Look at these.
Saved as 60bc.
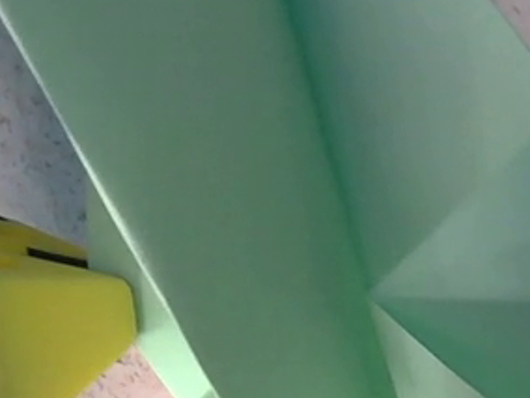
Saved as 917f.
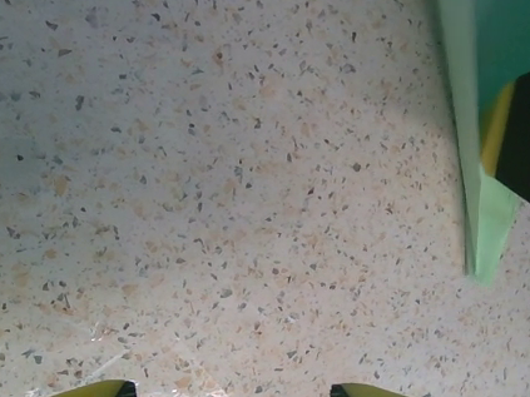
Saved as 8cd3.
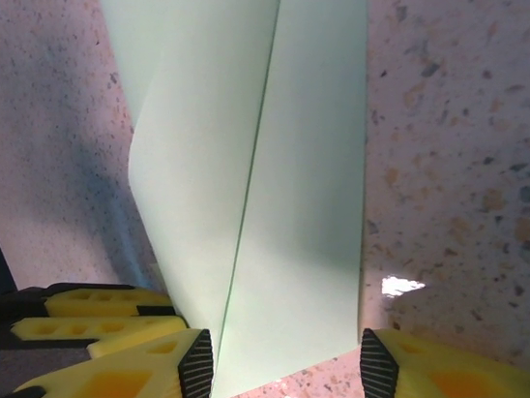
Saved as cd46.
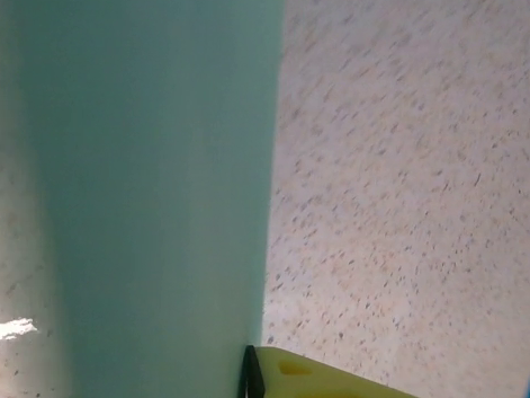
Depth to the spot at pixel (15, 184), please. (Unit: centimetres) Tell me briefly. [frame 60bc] Looks like 23.4 cm.
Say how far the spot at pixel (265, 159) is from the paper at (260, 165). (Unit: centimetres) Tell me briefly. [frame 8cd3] Best guess: 0.3 cm.
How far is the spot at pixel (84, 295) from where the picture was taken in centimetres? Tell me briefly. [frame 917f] Maybe 14.1 cm.
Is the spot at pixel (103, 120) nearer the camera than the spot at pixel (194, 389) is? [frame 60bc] Yes
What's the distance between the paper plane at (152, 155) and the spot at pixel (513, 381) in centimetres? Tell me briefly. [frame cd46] Somewhere around 41.9 cm.
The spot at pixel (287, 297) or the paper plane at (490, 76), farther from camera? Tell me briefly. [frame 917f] The paper plane at (490, 76) is the more distant one.
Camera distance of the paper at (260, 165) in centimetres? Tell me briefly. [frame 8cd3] The paper at (260, 165) sits about 10.6 cm away.
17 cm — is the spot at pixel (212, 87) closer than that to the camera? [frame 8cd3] Yes
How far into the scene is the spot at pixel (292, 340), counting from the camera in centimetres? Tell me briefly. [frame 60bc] It's 11.2 cm away.
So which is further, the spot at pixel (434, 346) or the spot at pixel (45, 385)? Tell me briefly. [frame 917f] The spot at pixel (434, 346), I'd say.
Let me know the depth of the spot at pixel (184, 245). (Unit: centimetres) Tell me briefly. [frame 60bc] Roughly 10.1 cm from the viewpoint.
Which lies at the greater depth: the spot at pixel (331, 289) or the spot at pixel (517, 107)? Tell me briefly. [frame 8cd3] The spot at pixel (331, 289) lies farther out.
